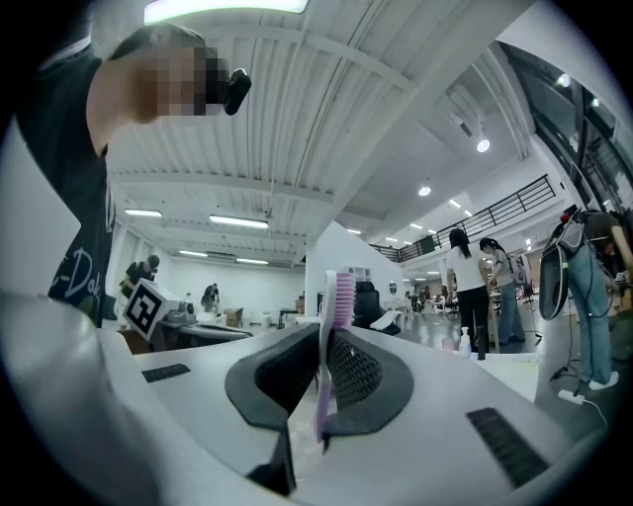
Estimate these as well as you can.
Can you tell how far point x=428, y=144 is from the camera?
Looking through the camera, point x=428, y=144 is about 3.84 meters away.
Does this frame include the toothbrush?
Yes.
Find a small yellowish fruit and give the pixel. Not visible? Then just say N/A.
N/A
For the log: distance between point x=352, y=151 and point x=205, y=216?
distance from point x=352, y=151 to point x=205, y=216 is roughly 3.37 meters
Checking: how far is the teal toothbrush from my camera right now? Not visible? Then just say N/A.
N/A
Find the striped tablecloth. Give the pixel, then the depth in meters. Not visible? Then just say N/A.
N/A
